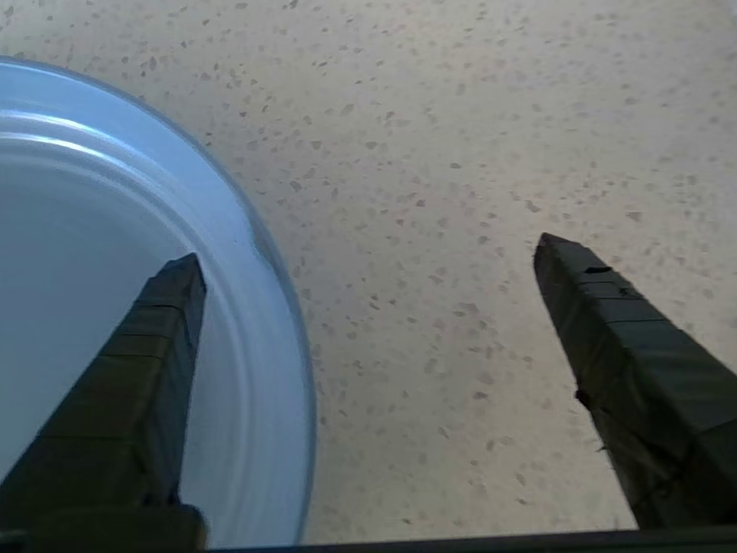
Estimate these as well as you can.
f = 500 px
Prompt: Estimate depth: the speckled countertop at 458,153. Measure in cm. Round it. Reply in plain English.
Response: The camera is 16 cm from the speckled countertop at 458,153.

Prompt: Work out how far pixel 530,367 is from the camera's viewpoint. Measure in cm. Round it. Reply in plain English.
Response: It's 15 cm away.

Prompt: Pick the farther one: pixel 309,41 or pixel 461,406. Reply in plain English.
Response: Looks like pixel 309,41.

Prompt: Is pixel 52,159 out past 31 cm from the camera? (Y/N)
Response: N

